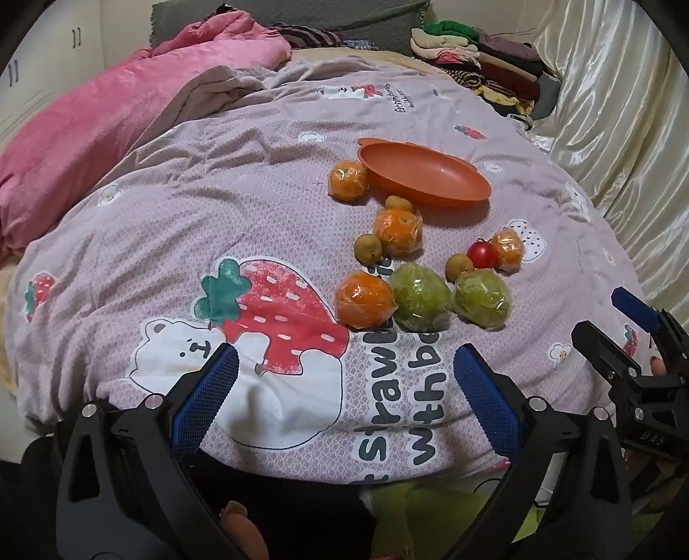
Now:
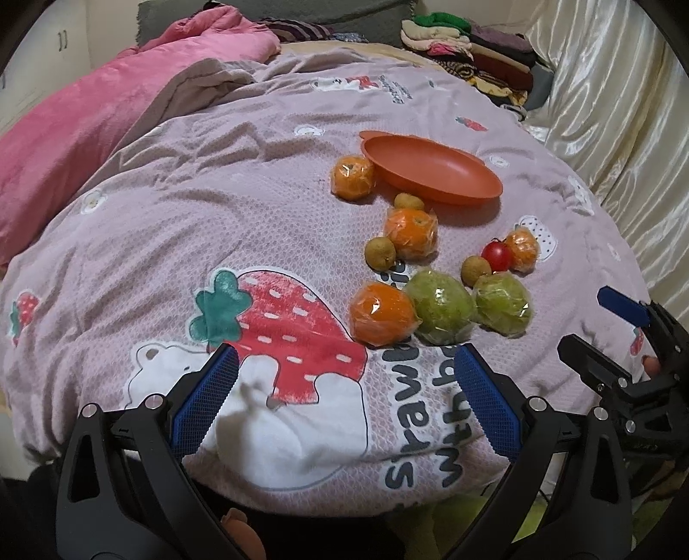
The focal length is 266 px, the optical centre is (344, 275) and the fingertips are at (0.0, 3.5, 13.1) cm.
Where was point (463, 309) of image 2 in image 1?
[439, 298]
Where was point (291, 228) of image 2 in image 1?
[288, 223]
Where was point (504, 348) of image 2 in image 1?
[481, 339]
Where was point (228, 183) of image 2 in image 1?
[235, 183]
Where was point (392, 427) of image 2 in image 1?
[365, 399]
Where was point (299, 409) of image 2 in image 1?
[284, 378]
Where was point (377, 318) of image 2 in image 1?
[357, 301]
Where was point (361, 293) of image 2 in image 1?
[345, 280]
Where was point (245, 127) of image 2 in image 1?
[252, 133]
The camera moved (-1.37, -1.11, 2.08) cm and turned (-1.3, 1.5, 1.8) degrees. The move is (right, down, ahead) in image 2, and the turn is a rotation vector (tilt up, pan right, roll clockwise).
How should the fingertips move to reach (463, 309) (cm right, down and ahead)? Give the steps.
Same point in image 1: (439, 298)
Lens distortion: too large to triangulate
Depth ~ 15.3 cm
Right of the camera ~ 7.4 cm
Down from the camera ~ 2.1 cm
From the fingertips = (right, down, depth) - fingertips = (7.4, 2.1, 15.3) - (0.0, 3.5, 13.1) = (7.4, -1.4, 2.2) cm
Between the fingers? no
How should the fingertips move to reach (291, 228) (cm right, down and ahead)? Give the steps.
Same point in image 1: (288, 223)
Lens distortion: too large to triangulate
Depth ~ 19.3 cm
Right of the camera ~ -3.9 cm
Down from the camera ~ -3.6 cm
From the fingertips = (right, down, depth) - fingertips = (-3.9, -3.6, 19.3) - (0.0, 3.5, 13.1) = (-3.9, -7.1, 6.2) cm
Between the fingers? no
